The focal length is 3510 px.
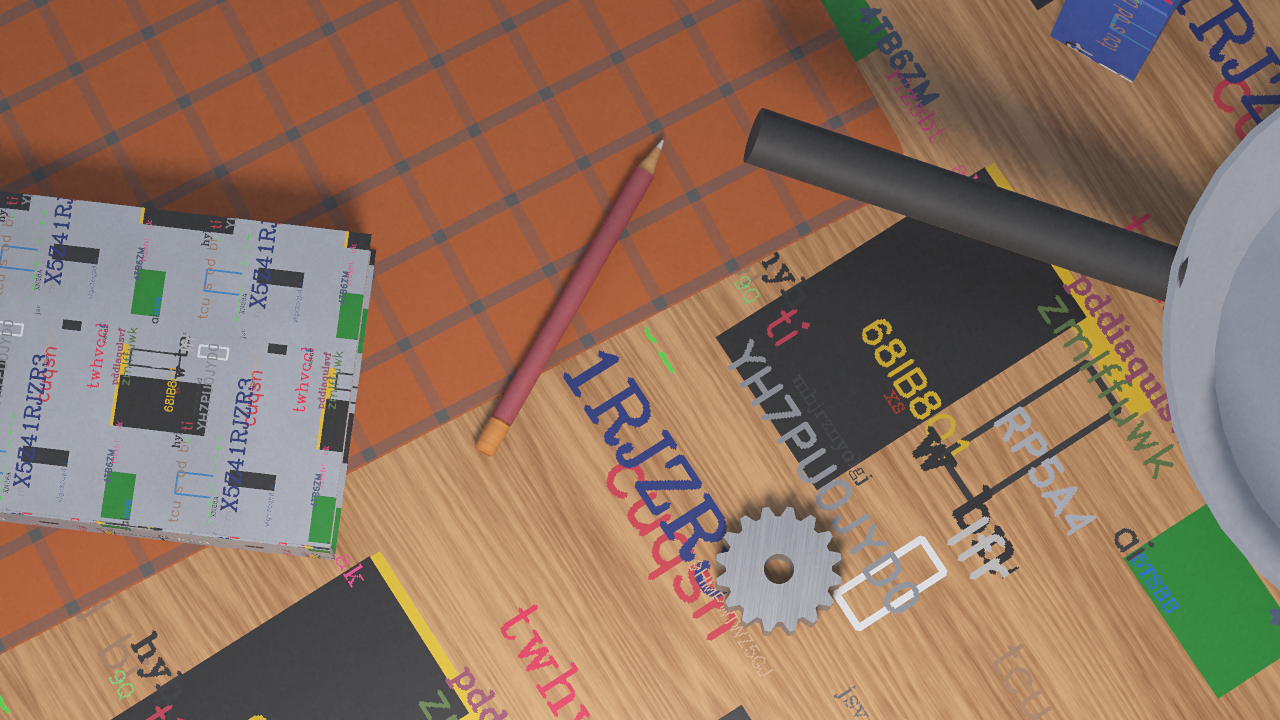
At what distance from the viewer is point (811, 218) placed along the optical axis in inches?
54.18

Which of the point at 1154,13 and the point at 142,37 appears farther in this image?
the point at 142,37

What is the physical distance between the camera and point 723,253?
1373mm

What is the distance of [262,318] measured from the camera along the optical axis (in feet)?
4.392

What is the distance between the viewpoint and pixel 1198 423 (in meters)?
1.334

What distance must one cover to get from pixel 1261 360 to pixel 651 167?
0.816 ft

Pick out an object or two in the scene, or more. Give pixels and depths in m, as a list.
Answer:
- gear (789, 549): 1.336 m

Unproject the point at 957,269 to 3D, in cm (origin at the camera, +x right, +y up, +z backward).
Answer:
(12.4, 3.5, -137.3)

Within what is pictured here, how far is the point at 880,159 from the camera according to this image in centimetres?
131.3

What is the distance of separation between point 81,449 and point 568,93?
237mm

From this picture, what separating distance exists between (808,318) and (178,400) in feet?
0.806

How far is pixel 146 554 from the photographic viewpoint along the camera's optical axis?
134.8cm

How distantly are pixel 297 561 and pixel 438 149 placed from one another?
6.75 inches

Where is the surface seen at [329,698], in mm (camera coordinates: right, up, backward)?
(-118, -129, -1339)

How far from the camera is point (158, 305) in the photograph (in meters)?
1.339

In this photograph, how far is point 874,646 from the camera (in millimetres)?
1344
